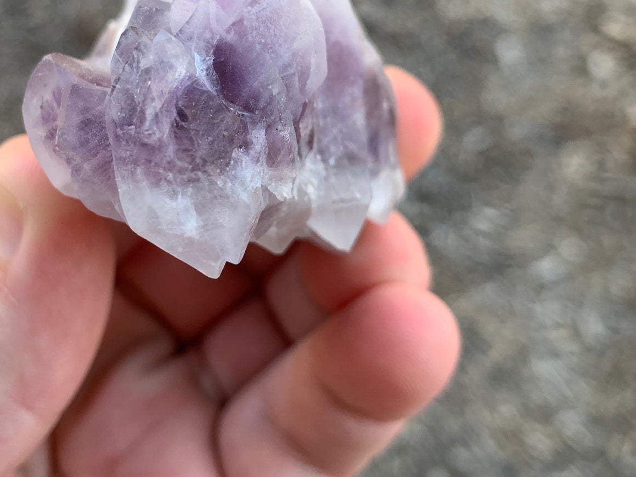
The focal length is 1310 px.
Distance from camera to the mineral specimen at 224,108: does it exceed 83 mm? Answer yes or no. yes
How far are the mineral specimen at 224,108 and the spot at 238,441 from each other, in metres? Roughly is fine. About 0.11 m, straight-line.
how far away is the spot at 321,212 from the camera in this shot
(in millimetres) It's 213 mm away.
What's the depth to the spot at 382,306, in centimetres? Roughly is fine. It's 25 cm away.
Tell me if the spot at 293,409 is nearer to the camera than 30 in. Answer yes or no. yes
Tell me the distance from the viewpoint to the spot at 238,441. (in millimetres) It's 268 mm away.
